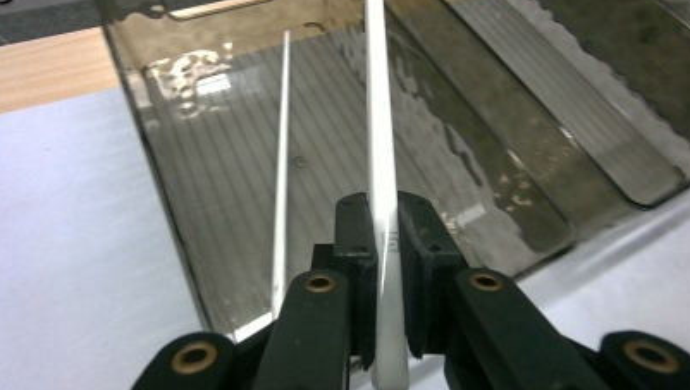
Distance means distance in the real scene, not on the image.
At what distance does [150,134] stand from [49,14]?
1.361 metres

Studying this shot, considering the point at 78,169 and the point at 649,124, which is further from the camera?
the point at 649,124

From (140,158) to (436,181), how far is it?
0.636ft

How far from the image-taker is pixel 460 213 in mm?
239

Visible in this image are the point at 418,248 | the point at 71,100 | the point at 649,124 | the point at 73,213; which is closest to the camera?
the point at 418,248

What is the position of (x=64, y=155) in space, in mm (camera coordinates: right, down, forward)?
(-179, -25, 239)

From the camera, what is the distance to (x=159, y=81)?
0.273 meters

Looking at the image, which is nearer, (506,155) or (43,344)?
(43,344)

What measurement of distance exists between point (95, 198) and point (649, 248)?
36.0 cm

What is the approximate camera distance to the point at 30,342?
18.7 cm

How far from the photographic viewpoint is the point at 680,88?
261 mm

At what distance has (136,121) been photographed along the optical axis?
0.171 meters

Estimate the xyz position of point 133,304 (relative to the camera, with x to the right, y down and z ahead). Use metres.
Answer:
(-0.113, 0.059, 0.200)

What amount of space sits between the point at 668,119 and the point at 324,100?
0.257 m

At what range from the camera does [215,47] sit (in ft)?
0.968

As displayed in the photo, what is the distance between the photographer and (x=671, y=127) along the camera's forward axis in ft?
0.898

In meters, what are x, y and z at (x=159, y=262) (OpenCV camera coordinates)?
(-0.105, 0.038, 0.212)

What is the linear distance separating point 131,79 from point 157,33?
0.164 ft

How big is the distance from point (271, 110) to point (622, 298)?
0.858 feet

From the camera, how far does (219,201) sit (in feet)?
0.760

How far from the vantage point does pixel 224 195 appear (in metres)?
0.234

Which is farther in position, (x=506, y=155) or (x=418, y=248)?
(x=506, y=155)

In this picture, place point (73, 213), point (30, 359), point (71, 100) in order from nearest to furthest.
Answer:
point (30, 359) → point (73, 213) → point (71, 100)
